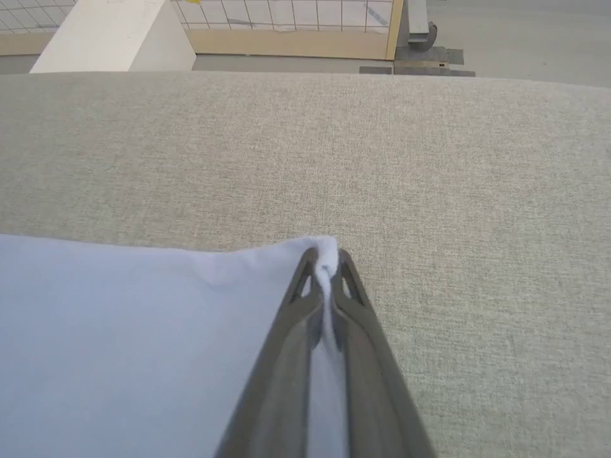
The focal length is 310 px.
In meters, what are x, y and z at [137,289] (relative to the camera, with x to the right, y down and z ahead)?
(-0.081, 0.029, 0.154)

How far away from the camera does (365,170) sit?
177mm

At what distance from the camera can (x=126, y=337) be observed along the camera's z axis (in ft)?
0.471

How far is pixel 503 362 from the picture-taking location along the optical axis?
0.129m

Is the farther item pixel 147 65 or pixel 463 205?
pixel 147 65

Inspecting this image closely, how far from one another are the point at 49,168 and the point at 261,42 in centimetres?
65.3

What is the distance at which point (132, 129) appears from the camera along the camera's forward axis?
0.674ft

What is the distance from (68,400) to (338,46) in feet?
2.480

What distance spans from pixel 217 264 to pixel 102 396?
7.3cm

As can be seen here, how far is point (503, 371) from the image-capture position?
12.7cm

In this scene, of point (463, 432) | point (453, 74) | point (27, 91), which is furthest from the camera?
point (453, 74)

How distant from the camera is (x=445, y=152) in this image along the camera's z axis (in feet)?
0.586

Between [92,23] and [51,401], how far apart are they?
0.787 metres

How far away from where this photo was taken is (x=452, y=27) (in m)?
0.758

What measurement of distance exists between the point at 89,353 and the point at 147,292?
0.035m

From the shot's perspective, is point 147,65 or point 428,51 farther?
point 428,51

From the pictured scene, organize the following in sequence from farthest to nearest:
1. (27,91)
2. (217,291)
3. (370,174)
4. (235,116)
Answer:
(27,91) > (235,116) > (370,174) > (217,291)

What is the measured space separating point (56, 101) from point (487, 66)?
82.4cm

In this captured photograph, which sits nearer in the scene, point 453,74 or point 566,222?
point 566,222

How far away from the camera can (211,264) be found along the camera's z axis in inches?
6.09

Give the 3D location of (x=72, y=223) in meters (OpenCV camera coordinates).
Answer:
(-0.128, -0.003, 0.175)

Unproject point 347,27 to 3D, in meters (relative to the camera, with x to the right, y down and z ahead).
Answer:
(0.088, -0.421, 0.646)

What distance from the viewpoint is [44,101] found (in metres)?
0.228
